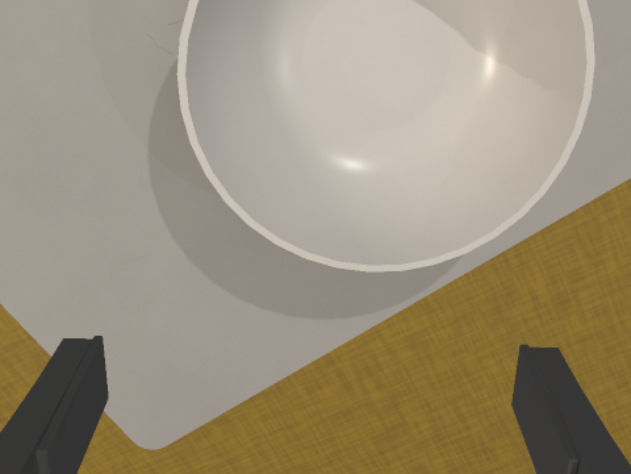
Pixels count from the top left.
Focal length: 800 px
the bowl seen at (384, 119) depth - 13.5 in
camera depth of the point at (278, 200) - 12.9 in
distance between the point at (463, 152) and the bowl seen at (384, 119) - 1.4 in
